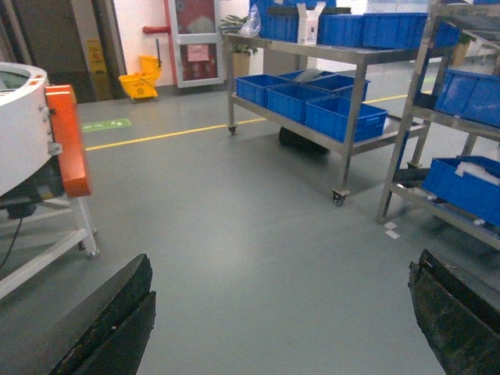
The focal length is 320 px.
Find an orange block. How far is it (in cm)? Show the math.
Position in the image: (61, 101)
Endpoints: (58, 85), (80, 196)
Size in pixels = √((80 - 58)² + (196 - 85)²) = 113 px
Actual size ≈ 42.2 cm
Depth = focal length · actual size / size in pixels = 320 · 42.2 / 113 = 119.5 cm
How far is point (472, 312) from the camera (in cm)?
7.7
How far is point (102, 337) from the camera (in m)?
0.076
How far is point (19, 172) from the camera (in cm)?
97.2
